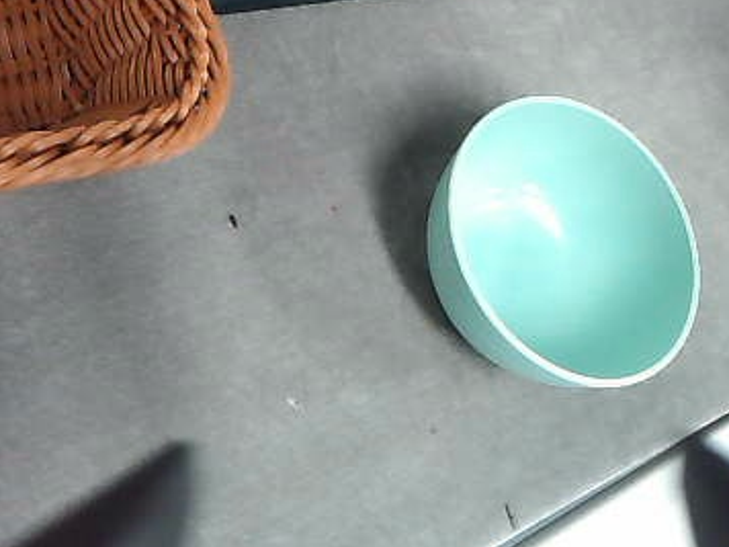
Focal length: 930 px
**farther from camera: the surface at x=603, y=500 or the surface at x=549, y=74? Reply in plain English.**
The surface at x=549, y=74, I'd say.

**Estimate the real-world distance between the surface at x=549, y=74 and the teal bowl located at x=570, y=242. [m] Reply in plain English.**
It comes to 0.094 m.

**Straight-line distance, the surface at x=76, y=62 to the surface at x=342, y=398? [m] Reply in plain English.**
Best guess: 0.155 m.

**does the teal bowl located at x=570, y=242 exceed 0.61 m in distance from the camera**
no

**How much distance separates the camera from the surface at x=230, y=253? [m] Reply in plain English.**
It's 0.353 m away.

**Guess how far the surface at x=349, y=400 is from the lens. [m] Reply in plain English.**
Estimated at 0.357 m.

**please estimate depth for the surface at x=76, y=62
[m] Reply in plain English.**
It's roughly 0.336 m from the lens.

**I want to know how far the surface at x=342, y=398 is from the camera. [m] Reply in plain English.**
Approximately 0.355 m.

